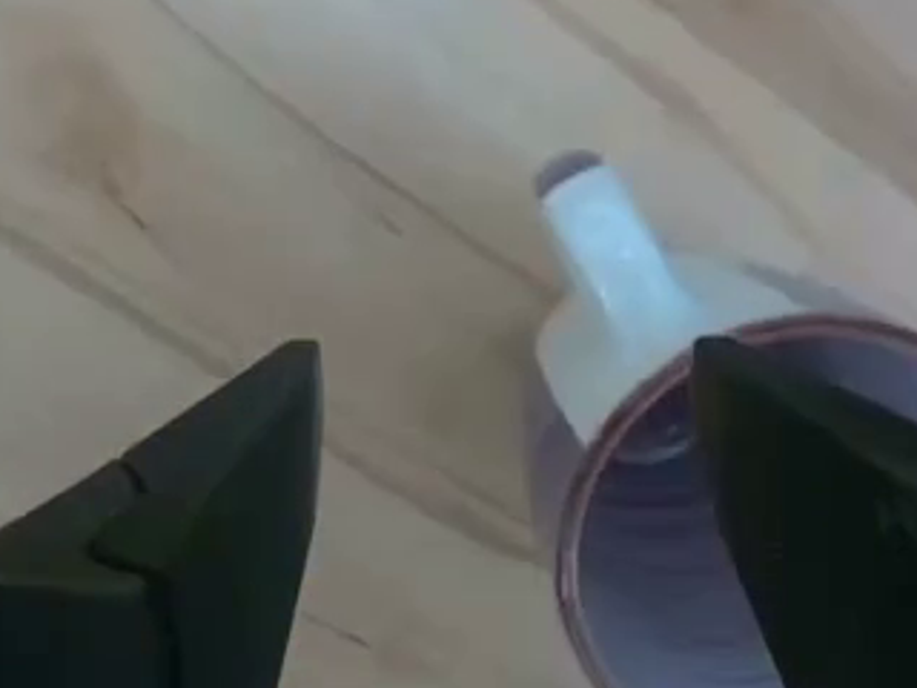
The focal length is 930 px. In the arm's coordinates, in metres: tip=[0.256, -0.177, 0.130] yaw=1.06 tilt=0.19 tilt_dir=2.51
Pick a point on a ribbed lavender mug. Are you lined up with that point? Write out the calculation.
Ribbed lavender mug: at (660, 675)
Where the gripper would land: (446, 189)
Offset right in the image ≈ 0.034 m
Offset up in the image ≈ -0.076 m
Image right, in the arm's axes = (cos(yaw), sin(yaw)) = (cos(1.06), sin(1.06)) = (0.489, 0.872)
Image up, in the arm's axes = (-sin(yaw), cos(yaw)) = (-0.872, 0.489)
Move = offset right × image right + offset up × image up = 0.034 × (0.489, 0.872) + (-0.076) × (-0.872, 0.489) = (0.083, -0.008) m
Goal = tip + move = (0.256, -0.177) + (0.083, -0.008) = (0.339, -0.185) m
Length of the move = √(0.083² + (-0.008)²) = 0.083 m
Lined up (within 0.02 m)? 0.083 ≥ 0.02, so no
